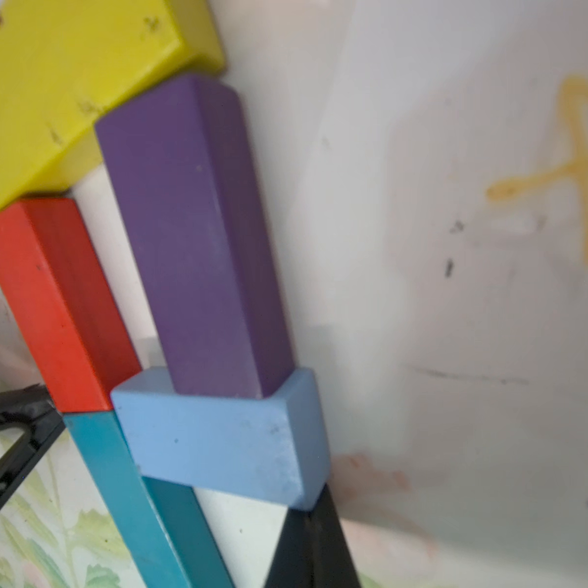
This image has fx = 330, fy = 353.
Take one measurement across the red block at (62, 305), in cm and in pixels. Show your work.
True size ≈ 3.2 cm
Edges: (18, 326), (107, 285)
Size in pixels = sqrt((107 - 18)^2 + (326 - 285)^2) = 98 px
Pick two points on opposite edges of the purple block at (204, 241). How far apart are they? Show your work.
True size ≈ 3.0 cm
Edges: (136, 263), (265, 223)
Size in pixels = sqrt((265 - 136)^2 + (263 - 223)^2) = 135 px
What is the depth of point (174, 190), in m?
0.066
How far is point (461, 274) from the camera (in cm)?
6.2
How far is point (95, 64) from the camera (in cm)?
6.6
